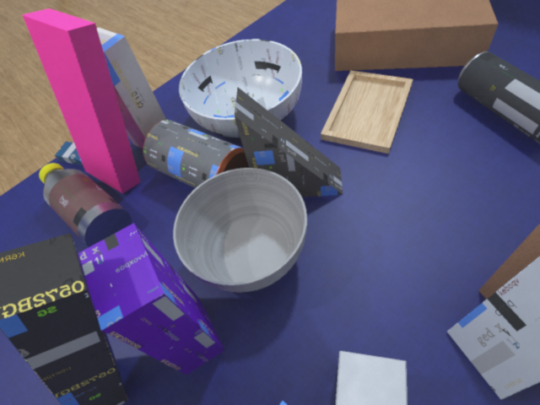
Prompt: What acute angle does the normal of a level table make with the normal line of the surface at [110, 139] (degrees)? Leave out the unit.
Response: 90

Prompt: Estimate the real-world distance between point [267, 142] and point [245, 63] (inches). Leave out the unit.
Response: 9

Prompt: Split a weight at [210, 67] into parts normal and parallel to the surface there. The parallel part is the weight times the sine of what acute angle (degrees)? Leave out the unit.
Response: 78

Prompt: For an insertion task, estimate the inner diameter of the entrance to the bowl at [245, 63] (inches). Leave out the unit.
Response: 6

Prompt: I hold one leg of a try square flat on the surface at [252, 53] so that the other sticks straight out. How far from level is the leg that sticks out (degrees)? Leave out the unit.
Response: 11

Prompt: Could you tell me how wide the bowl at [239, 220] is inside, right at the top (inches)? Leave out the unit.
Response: 5

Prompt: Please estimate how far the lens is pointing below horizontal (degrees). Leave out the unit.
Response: 55

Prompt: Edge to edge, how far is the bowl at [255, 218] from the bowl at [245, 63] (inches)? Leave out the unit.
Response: 3

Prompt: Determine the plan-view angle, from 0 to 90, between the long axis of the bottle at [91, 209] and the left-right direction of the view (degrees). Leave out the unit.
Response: 42

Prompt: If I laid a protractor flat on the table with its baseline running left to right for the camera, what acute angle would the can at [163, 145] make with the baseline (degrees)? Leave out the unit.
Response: 32

